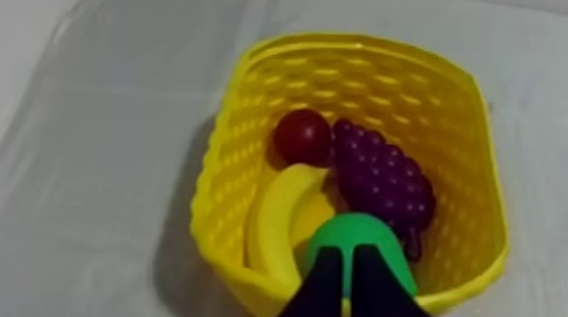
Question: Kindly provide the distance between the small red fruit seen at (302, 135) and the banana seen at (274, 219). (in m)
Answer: approx. 0.082 m

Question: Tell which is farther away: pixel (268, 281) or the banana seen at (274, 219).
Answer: the banana seen at (274, 219)

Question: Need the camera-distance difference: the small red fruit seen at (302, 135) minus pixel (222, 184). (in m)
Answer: approx. 0.071 m

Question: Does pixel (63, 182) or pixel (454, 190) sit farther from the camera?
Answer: pixel (63, 182)

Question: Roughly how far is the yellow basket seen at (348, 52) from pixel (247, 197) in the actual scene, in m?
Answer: approx. 0.145 m

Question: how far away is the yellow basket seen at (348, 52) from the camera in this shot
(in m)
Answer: approx. 0.405 m

